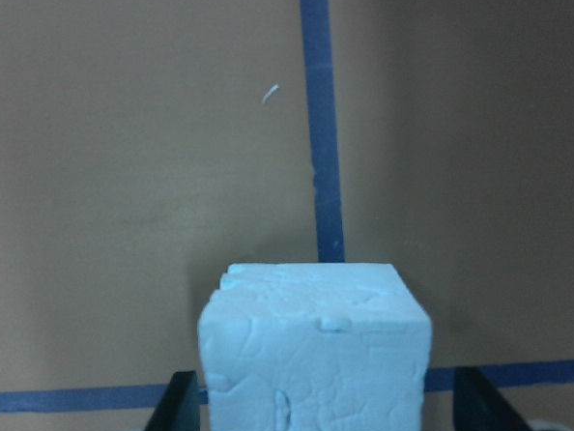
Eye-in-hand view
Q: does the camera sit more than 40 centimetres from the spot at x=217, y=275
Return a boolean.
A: False
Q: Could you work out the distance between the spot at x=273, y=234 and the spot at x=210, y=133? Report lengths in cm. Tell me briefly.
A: That's roughly 4.4 centimetres.
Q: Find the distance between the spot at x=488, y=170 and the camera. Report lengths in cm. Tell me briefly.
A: Estimated at 16.4 centimetres.
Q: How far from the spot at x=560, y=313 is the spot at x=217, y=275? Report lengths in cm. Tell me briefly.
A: Close to 13.3 centimetres.
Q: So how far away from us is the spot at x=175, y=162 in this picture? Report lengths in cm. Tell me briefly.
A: Around 16.7 centimetres.
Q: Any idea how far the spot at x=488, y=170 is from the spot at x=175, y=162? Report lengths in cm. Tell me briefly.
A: Close to 11.5 centimetres.
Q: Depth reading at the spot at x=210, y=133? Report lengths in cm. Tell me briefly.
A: Estimated at 16.5 centimetres.
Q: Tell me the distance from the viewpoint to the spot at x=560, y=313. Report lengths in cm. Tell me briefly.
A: Roughly 17.2 centimetres.
